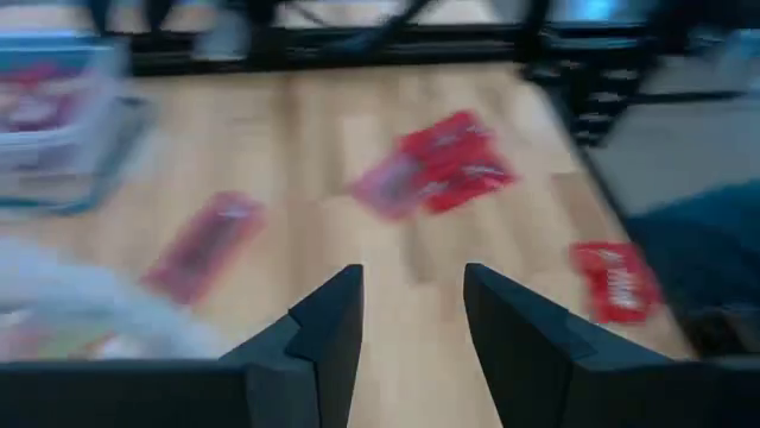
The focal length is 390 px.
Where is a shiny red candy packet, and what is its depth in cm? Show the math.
Pixel: (624, 293)
Edge pixels: (602, 243), (632, 323)
Apparent size = sqrt((632 - 602)^2 + (323 - 243)^2) = 85 px
Real size ≈ 8.5 cm
Depth = focal length * real size / apparent size = 390 * 8.5 / 85 = 39.0 cm
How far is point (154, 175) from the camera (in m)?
0.388
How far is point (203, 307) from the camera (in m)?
0.316
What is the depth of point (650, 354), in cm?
6.1
